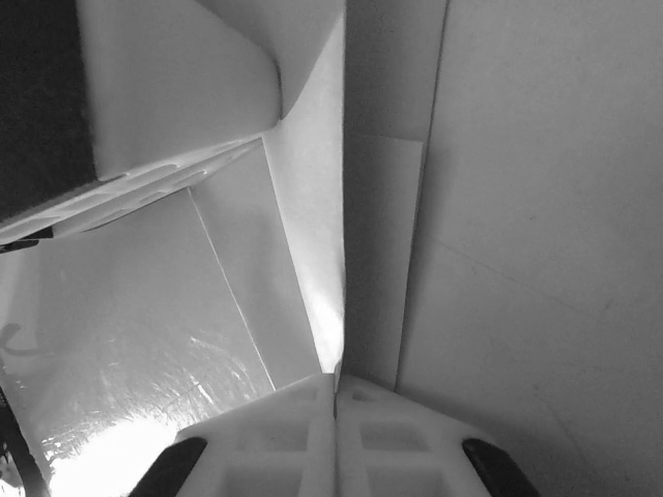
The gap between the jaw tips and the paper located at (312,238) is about 1.4 inches.
